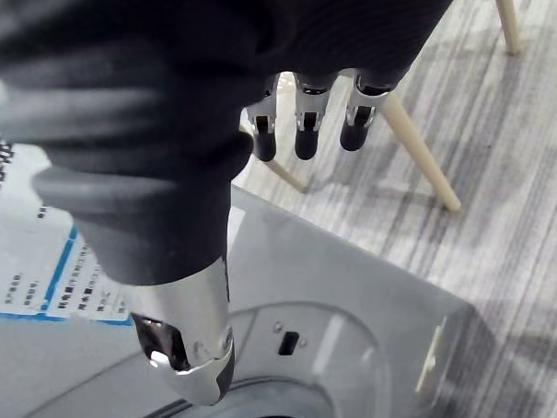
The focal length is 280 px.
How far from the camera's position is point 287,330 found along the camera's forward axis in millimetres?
194

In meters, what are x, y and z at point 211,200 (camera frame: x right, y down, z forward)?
(-0.015, -0.002, 0.061)

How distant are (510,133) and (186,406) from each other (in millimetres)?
660

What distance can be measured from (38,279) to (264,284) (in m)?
0.115

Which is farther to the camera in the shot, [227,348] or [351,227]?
[351,227]

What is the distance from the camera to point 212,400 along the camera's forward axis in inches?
3.21

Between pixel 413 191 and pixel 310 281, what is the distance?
49.4 cm

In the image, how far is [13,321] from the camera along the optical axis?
112 mm

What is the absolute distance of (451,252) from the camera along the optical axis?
1.705ft

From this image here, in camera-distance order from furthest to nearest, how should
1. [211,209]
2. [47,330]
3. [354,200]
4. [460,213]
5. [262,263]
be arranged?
[354,200]
[460,213]
[262,263]
[47,330]
[211,209]

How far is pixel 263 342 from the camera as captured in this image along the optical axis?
183 mm

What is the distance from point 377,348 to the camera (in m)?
0.276

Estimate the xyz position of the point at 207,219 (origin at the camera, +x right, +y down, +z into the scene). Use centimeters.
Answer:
(-1.6, 0.2, 6.2)

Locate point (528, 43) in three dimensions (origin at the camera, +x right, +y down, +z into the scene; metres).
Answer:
(0.495, -0.327, 0.553)

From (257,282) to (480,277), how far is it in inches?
18.70

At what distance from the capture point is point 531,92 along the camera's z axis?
522 millimetres

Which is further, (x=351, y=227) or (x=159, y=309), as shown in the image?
(x=351, y=227)

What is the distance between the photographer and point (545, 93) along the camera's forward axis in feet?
1.662

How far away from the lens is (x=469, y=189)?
21.13 inches

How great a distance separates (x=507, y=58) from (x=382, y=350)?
0.645 meters

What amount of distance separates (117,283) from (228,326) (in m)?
0.031

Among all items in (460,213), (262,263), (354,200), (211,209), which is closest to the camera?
(211,209)

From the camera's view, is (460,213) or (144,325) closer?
(144,325)
